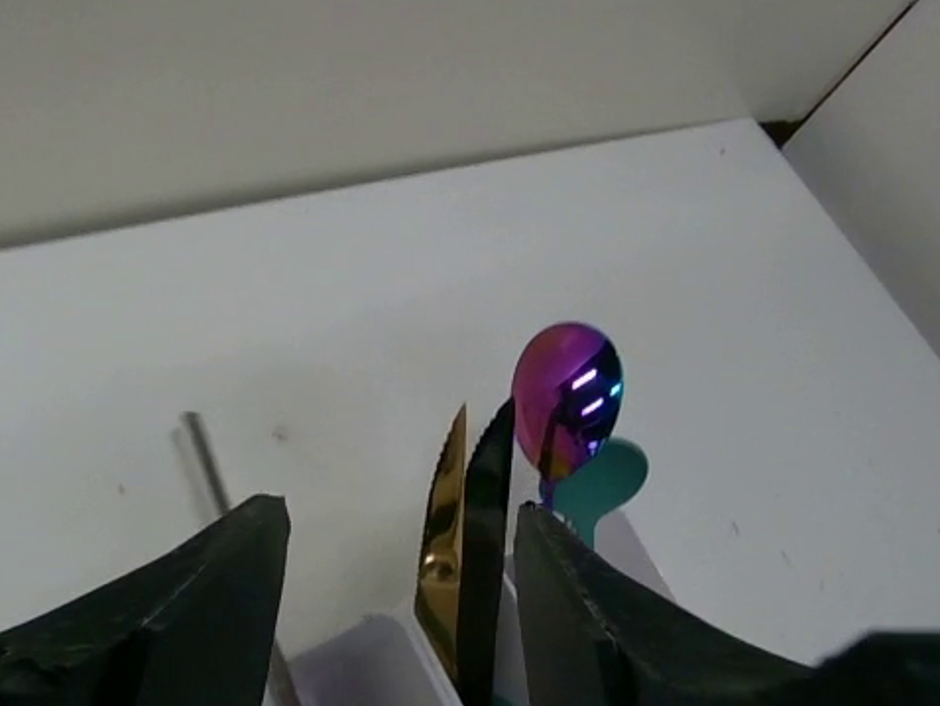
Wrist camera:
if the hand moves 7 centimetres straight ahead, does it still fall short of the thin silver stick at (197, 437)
yes
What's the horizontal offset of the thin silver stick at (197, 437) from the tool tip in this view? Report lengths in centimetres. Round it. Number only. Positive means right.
-11
